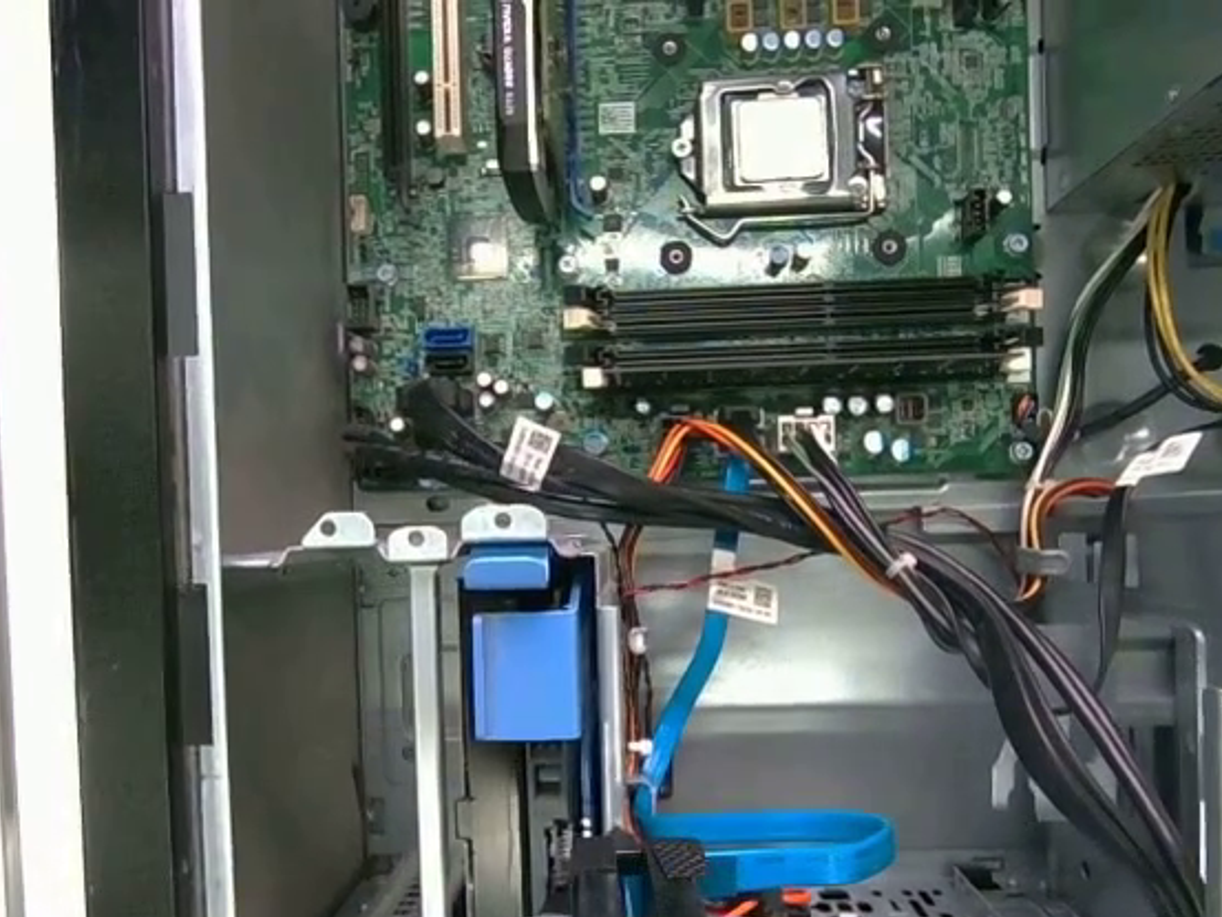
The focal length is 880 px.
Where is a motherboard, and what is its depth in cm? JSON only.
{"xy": [633, 215], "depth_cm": 31.6}
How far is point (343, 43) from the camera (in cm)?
32.2
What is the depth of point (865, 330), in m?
0.307
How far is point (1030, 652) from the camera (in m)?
0.239
